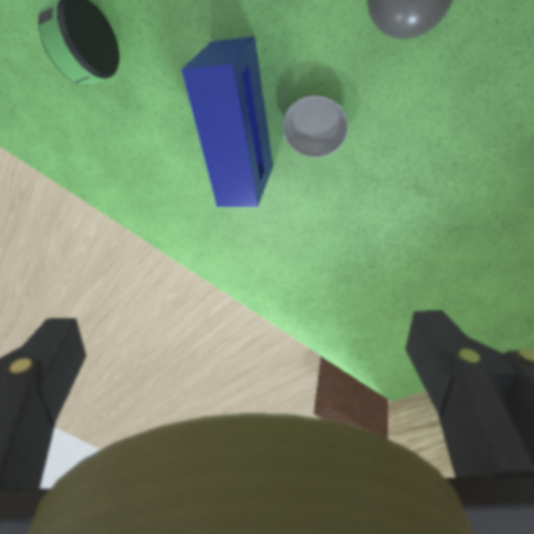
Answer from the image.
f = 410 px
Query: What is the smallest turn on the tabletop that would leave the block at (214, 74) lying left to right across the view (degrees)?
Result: 82
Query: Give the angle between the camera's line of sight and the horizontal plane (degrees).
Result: 45
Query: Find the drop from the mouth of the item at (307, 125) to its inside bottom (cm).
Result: 1.7
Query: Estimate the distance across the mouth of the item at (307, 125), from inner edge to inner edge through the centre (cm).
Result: 7.1
